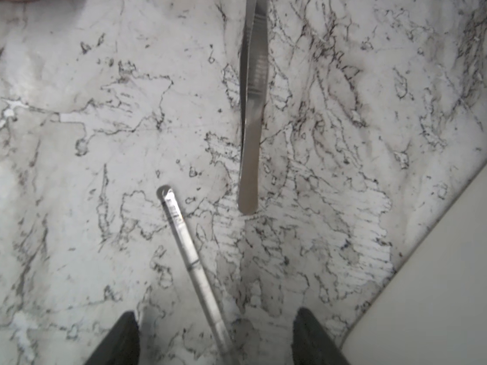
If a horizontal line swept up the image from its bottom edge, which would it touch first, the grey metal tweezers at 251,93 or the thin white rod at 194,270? the thin white rod
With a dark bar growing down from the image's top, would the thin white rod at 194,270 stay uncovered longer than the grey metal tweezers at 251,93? yes
